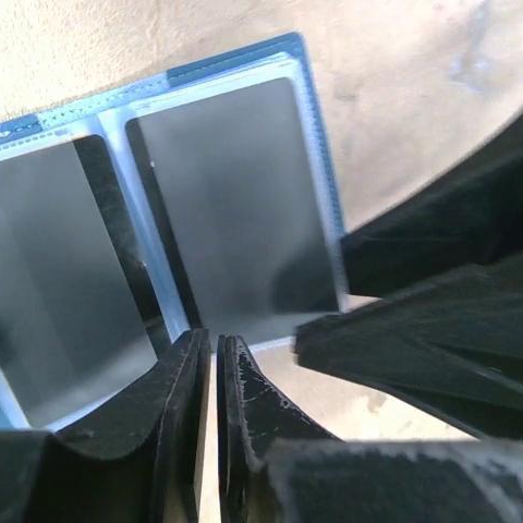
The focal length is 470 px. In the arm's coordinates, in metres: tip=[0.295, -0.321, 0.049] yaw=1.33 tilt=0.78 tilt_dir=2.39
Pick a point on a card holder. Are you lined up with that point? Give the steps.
Card holder: pixel (126, 222)
Where the gripper would land if it went straight down: (185, 320)
Offset right in the picture ≈ -0.020 m
Offset up in the picture ≈ 0.036 m
Picture right, in the arm's axes = (cos(yaw), sin(yaw)) = (cos(1.33), sin(1.33)) = (0.238, 0.971)
Picture up, in the arm's axes = (-sin(yaw), cos(yaw)) = (-0.971, 0.238)
Move = offset right · picture right + offset up · picture up = -0.020 · (0.238, 0.971) + 0.036 · (-0.971, 0.238) = (-0.040, -0.011) m
Target = tip + move = (0.295, -0.321) + (-0.040, -0.011) = (0.255, -0.332) m
Length of the move = √((-0.040)² + (-0.011)²) = 0.041 m
Lined up (within 0.02 m)? 0.041 ≥ 0.02, so no
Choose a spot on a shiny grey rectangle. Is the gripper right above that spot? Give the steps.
Shiny grey rectangle: pixel (11, 213)
Where the gripper would land if it went straight down: (185, 320)
Offset right in the picture ≈ -0.054 m
Offset up in the picture ≈ 0.041 m
Picture right, in the arm's axes = (cos(yaw), sin(yaw)) = (cos(1.33), sin(1.33)) = (0.238, 0.971)
Picture up, in the arm's axes = (-sin(yaw), cos(yaw)) = (-0.971, 0.238)
Move = offset right · picture right + offset up · picture up = -0.054 · (0.238, 0.971) + 0.041 · (-0.971, 0.238) = (-0.053, -0.043) m
Target = tip + move = (0.295, -0.321) + (-0.053, -0.043) = (0.242, -0.364) m
Length of the move = √((-0.053)² + (-0.043)²) = 0.068 m
Lined up (within 0.02 m)? 0.068 ≥ 0.02, so no
